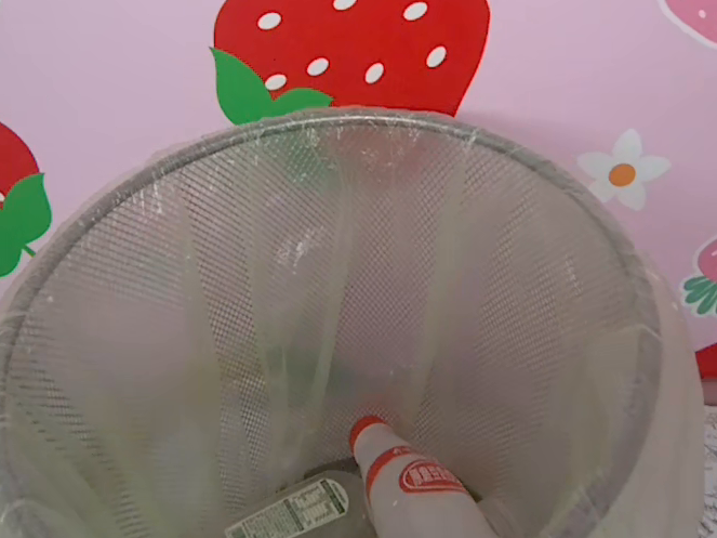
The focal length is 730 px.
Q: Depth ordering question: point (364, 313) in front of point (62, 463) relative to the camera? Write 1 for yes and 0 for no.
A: 0
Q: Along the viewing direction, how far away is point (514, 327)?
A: Approximately 0.413 metres
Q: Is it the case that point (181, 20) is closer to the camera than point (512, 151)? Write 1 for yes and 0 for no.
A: 0
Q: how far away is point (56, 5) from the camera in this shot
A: Approximately 0.455 metres
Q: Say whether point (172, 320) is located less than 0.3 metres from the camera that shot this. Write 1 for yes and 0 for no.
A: 0
